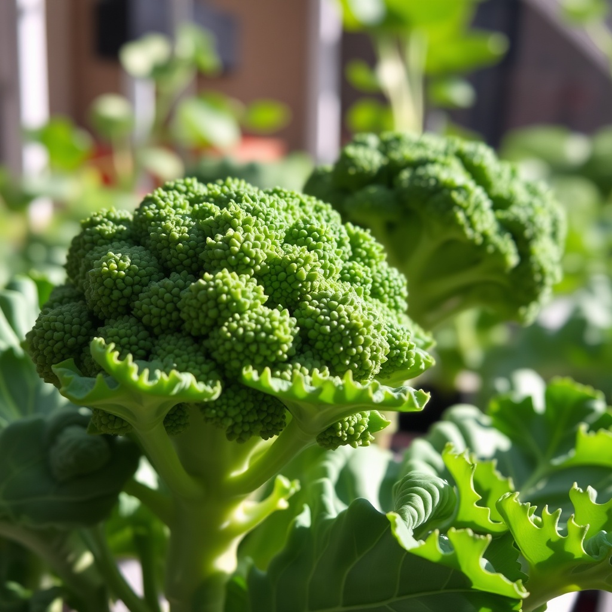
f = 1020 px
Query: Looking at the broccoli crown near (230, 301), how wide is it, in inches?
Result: 4.9
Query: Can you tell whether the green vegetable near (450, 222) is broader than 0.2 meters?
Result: No.
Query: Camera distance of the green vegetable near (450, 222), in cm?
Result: 45.0
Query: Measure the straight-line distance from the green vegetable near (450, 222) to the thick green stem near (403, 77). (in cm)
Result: 58.0
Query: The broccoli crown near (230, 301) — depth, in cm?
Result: 35.1
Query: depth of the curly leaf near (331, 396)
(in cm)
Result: 33.1
